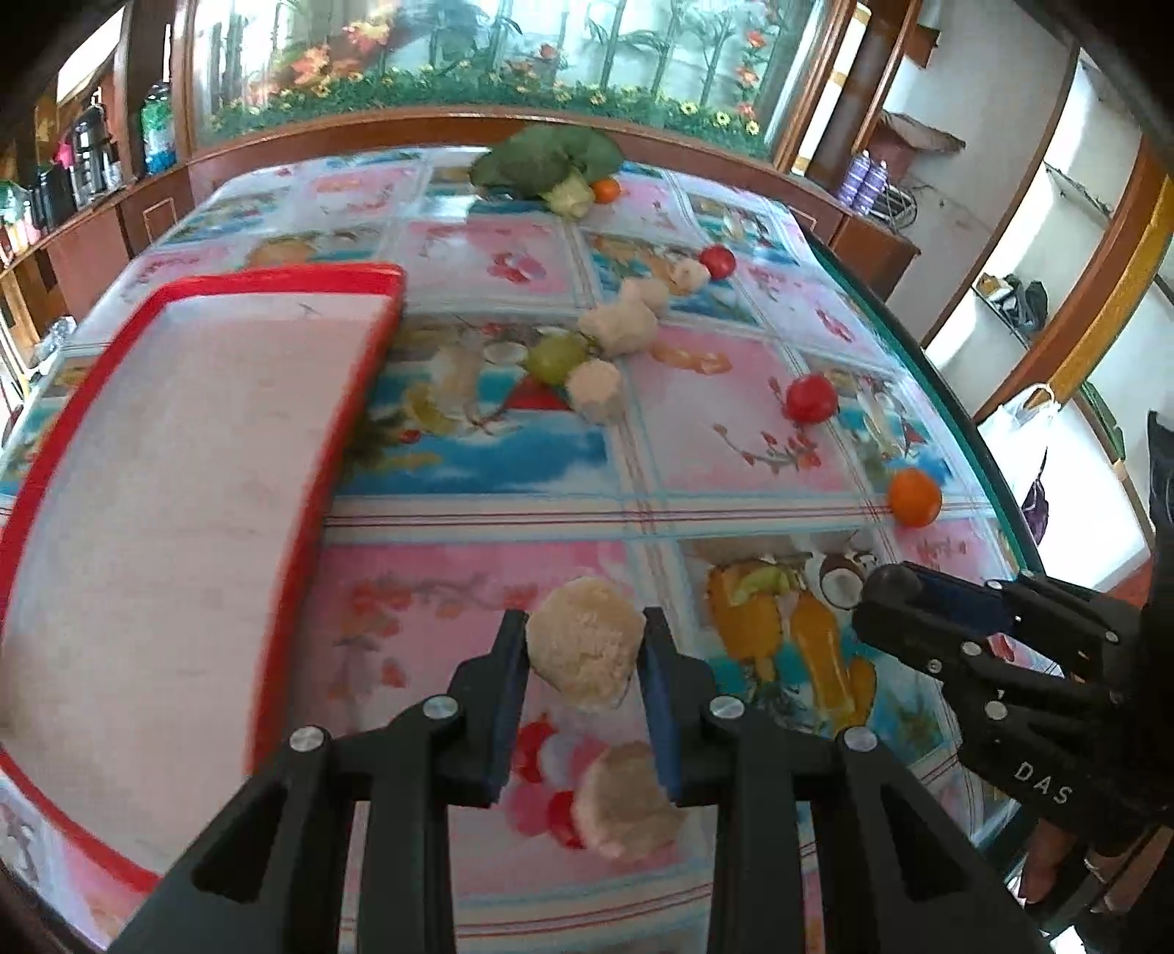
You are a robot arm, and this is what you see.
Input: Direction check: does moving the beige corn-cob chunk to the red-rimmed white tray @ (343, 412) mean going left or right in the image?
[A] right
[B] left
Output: B
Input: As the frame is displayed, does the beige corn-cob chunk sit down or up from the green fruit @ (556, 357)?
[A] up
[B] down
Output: B
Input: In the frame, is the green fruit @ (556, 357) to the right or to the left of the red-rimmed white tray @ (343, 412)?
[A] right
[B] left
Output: A
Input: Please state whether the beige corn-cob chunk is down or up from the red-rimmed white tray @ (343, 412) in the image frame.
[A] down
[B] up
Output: A
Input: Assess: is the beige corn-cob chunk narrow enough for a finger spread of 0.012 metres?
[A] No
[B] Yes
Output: A
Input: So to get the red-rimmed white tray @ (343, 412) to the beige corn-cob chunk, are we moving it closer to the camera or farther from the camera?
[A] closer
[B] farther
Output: A
